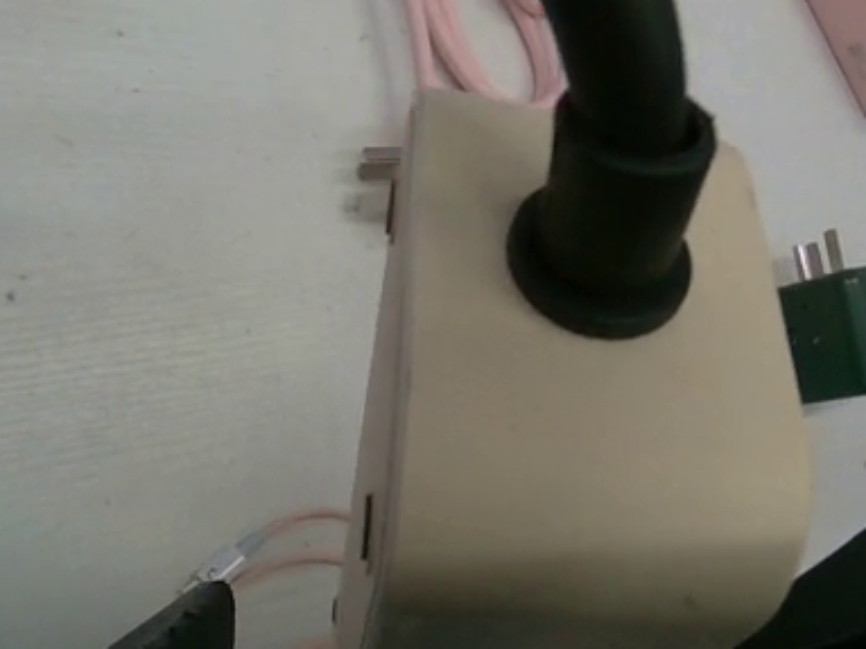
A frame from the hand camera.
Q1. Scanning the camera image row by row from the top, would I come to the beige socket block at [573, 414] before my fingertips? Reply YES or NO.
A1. YES.

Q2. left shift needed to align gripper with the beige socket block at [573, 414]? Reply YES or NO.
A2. NO.

